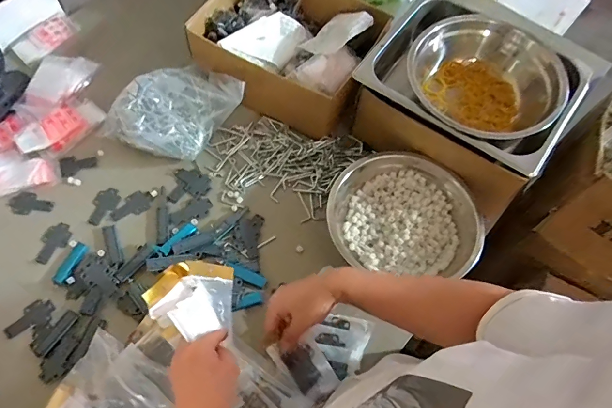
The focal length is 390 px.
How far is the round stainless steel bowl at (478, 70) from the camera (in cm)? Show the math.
Opposite edges: (407, 77), (567, 77)
Physical span ≈ 27.2 cm
Span in pixels = 567 - 407 = 160 px
Distance from the camera = focal length × physical span / span in pixels = 390 × 27.2 / 160 = 66.3 cm
